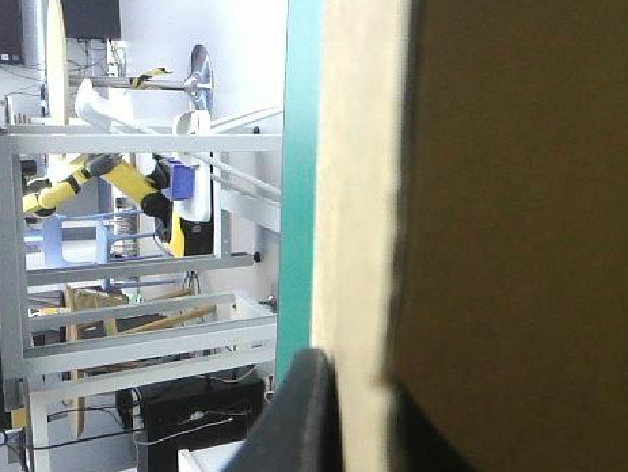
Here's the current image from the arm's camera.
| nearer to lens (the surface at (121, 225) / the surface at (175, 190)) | The surface at (175, 190) |
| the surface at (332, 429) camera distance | 0.3 feet |
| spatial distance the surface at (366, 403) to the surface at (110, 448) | 9.3 feet |
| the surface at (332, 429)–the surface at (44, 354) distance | 6.2 feet |
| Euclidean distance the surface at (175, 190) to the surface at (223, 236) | 1.0 feet |
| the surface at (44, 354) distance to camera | 6.0 feet |
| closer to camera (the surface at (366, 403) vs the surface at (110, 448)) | The surface at (366, 403) |
